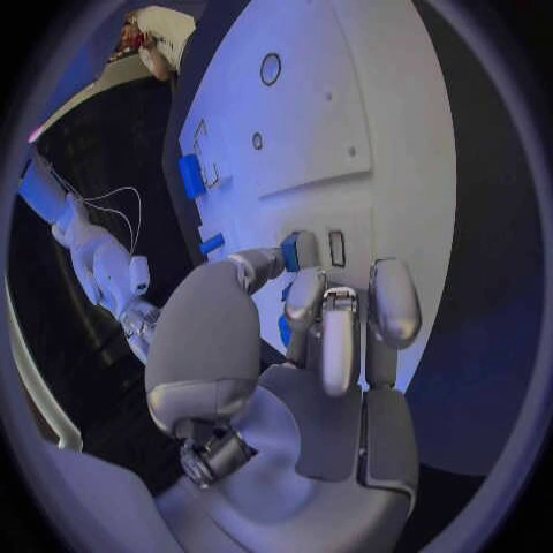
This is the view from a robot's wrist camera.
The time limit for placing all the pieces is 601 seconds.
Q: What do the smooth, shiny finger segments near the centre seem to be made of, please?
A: They seem to be made of metal or hard plastic.
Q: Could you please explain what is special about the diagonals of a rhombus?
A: The diagonals of a rhombus bisect each other at right angles.
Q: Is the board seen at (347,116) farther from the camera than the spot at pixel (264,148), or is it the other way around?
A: the spot at pixel (264,148)
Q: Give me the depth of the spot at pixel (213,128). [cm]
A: roughly 14.1 centimeters
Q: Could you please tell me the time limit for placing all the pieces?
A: 601 seconds
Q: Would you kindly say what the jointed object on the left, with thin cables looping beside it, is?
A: A robot arm
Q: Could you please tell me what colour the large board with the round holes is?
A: White
